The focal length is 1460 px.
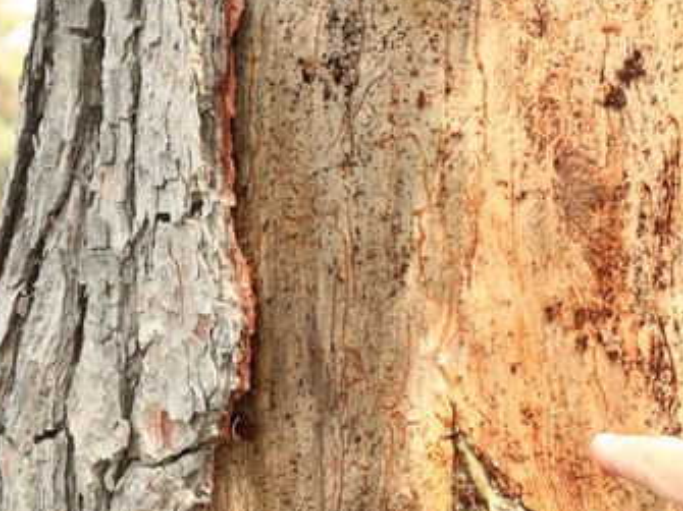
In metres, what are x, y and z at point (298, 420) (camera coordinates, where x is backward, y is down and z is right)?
(-1.72, 0.19, -0.05)

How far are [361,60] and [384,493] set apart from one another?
50 centimetres

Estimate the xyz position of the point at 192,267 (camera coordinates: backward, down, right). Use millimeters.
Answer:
(-1651, 13, -167)

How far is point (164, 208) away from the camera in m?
1.65

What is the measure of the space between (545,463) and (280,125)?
1.61ft

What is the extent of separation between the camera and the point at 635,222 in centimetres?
164

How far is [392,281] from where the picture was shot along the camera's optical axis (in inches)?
65.7

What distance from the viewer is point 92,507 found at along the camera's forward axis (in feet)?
5.57

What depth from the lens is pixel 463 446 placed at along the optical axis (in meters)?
1.67

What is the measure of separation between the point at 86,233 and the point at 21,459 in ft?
0.91

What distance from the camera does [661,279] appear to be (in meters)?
1.66

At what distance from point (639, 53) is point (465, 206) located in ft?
0.86

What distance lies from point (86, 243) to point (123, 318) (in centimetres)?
10

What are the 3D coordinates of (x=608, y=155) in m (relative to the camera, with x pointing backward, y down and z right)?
(-1.63, -0.11, 0.30)

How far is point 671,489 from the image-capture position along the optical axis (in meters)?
1.51

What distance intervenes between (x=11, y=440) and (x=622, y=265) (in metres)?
0.74

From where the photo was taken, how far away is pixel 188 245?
1.65 meters

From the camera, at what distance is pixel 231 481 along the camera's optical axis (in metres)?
1.74
